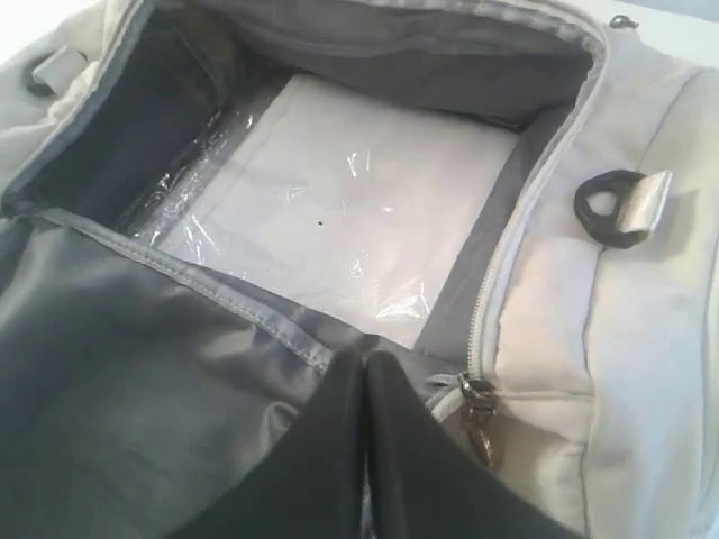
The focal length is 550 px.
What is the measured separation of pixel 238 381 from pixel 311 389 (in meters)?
0.04

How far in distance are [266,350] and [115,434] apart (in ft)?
0.30

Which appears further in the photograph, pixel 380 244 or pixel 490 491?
pixel 380 244

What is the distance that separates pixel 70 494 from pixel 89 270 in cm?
12.0

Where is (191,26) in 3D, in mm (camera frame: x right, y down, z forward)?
(-125, -166, 419)

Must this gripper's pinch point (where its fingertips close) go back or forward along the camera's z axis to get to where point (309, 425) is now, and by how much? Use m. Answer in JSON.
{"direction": "back", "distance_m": 0.035}

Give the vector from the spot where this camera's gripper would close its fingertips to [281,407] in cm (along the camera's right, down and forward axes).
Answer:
(-4.1, 4.9, 16.6)

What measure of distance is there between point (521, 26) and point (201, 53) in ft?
0.82

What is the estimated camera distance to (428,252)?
1.198 feet

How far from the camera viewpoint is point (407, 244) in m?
0.37

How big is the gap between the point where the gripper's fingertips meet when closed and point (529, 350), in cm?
9.3

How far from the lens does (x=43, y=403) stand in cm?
30.1

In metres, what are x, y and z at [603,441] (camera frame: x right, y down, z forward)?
(0.077, 0.061, 0.175)

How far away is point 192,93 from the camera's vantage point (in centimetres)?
44.1

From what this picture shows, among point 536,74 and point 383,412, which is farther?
point 536,74

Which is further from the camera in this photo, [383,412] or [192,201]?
[192,201]

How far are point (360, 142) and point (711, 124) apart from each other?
236mm

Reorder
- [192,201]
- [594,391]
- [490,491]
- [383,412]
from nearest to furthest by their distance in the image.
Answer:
[490,491] → [383,412] → [594,391] → [192,201]

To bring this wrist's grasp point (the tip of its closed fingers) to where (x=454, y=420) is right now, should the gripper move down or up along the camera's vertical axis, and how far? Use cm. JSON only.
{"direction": "down", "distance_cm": 3.2}

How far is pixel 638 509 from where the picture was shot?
17.7 cm

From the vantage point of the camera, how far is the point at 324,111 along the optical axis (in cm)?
44.7

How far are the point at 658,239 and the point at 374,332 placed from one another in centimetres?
16.8

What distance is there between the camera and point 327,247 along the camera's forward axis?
1.251 feet

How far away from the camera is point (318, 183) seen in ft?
1.35

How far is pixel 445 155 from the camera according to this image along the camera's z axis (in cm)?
40.7

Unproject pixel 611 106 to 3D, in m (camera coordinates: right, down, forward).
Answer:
(0.120, -0.067, 0.265)

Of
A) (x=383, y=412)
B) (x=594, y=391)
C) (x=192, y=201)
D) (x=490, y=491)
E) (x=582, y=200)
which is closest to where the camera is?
(x=490, y=491)
